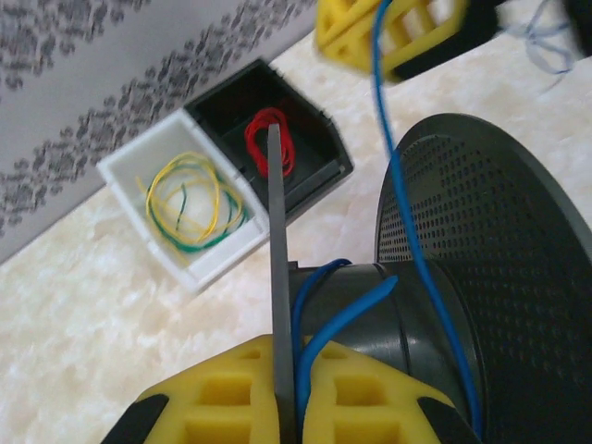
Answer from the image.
Prompt: I'm trying to tell which is farther from the camera, the red coil at pixel [250, 139] or the spool at pixel [499, 259].
Response: The red coil.

Prompt: How far away from the viewer does the black box at pixel [222, 106] sit? Roughly is fine. Spell it out.
Response: Four hundred sixty-nine millimetres.

Prompt: If I'm looking through this camera, how far away is the spot at pixel [318, 47]? Roughly is fine. Spell it out.
Response: One hundred forty-seven millimetres.

Prompt: Find the depth of the spot at pixel [457, 30]. Roughly is fine. Spell it out.
Response: One hundred eight millimetres.

Prompt: Would you say the spot at pixel [298, 103] is behind the spot at pixel [500, 231], depth-wise, from the camera's view?
Response: Yes.

Prompt: Estimate how far from the lens the spot at pixel [105, 230] is. Roughly is fine. Spell it out.
Response: Four hundred seventy-three millimetres.

Prompt: Is it the spot at pixel [52, 93] or the spot at pixel [84, 221] that's farther from the camera?
Response: The spot at pixel [84, 221].

